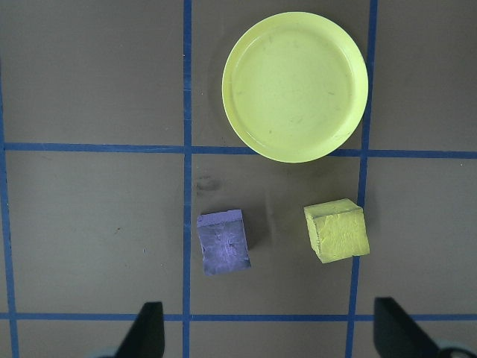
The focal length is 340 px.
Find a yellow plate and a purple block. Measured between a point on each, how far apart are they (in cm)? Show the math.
Yellow plate: at (295, 77), depth ≈ 44.6 cm
Purple block: at (220, 230), depth ≈ 41.4 cm
Gap in the image plane ≈ 21.5 cm
Depth gap = 44.6 − 41.4 = 3.2 cm
Total distance = √(gap in the image plane² + depth gap²) = √(21.5² + 3.2²) = 21.7 cm
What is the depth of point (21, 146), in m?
0.449
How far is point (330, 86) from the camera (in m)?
0.448
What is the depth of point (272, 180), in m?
0.466
